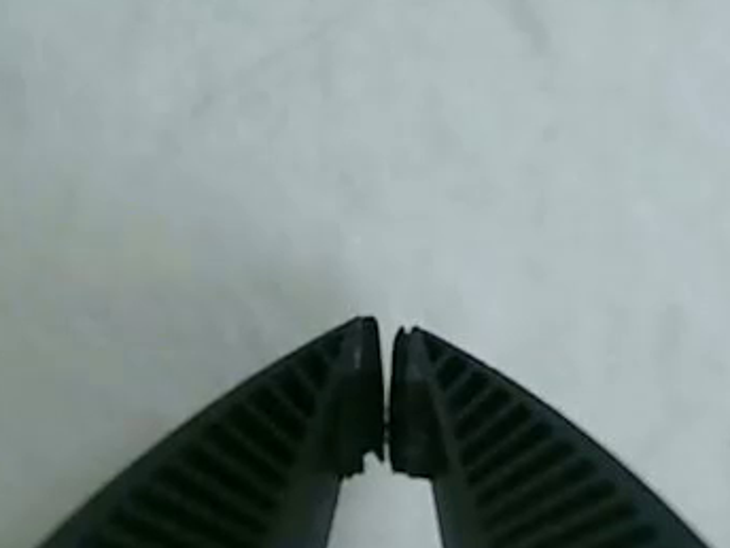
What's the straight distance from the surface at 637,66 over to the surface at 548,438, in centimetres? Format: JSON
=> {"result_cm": 5.7}
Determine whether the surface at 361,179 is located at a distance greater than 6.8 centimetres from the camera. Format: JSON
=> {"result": true}
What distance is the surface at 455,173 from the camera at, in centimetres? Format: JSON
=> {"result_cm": 12.9}
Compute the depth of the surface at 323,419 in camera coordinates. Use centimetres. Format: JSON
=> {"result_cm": 10.4}
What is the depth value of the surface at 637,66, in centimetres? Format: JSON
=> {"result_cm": 12.9}
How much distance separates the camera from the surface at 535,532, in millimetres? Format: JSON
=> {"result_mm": 89}
